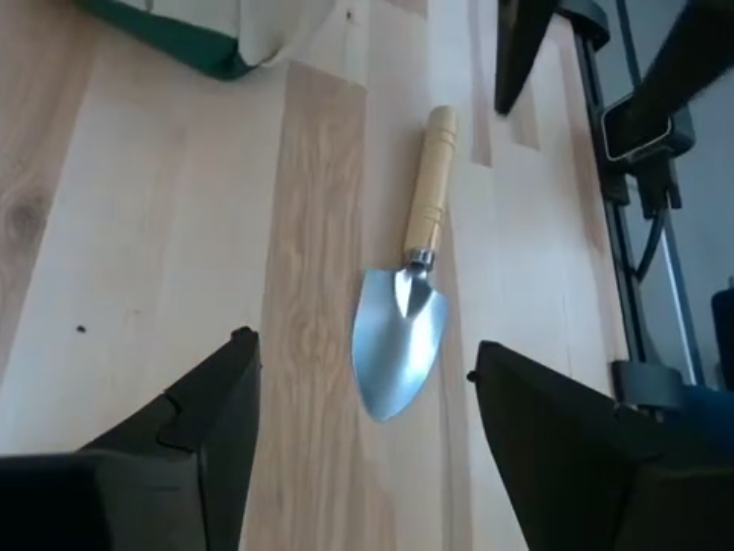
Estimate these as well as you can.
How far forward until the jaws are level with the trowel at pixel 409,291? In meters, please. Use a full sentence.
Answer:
Along where the gripper points, the separation between its tips and the trowel at pixel 409,291 is 0.127 m.
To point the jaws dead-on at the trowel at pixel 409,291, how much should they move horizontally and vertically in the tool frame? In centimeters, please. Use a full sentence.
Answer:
Aligning the claw with the trowel at pixel 409,291 in gripper coordinates takes 2.2 cm to the right and 3.2 cm down.
